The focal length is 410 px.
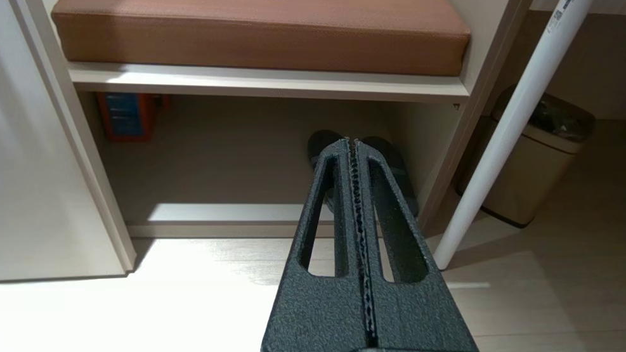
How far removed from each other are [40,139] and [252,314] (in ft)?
1.662

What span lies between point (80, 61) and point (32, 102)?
145mm

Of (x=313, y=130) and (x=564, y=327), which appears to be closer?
(x=564, y=327)

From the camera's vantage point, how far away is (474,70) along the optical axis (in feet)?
2.319

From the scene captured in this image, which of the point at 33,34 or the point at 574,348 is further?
the point at 574,348

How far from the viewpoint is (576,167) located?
1.257 meters

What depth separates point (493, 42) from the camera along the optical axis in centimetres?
65.3

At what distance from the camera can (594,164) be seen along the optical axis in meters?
1.273

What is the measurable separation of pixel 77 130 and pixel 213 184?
41.7cm

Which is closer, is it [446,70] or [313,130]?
[446,70]

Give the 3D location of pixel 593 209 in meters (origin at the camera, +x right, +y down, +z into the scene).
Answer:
(0.791, 0.095, 1.142)

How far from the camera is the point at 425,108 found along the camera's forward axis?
3.028ft

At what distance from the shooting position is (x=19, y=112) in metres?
0.573

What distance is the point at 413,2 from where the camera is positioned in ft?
2.476

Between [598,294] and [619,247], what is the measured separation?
192 millimetres

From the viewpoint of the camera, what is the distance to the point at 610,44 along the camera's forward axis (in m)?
1.259

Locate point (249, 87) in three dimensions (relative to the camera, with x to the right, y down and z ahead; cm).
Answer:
(-10.6, -14.8, 68.1)

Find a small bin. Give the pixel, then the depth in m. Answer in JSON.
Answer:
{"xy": [537, 164], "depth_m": 0.951}
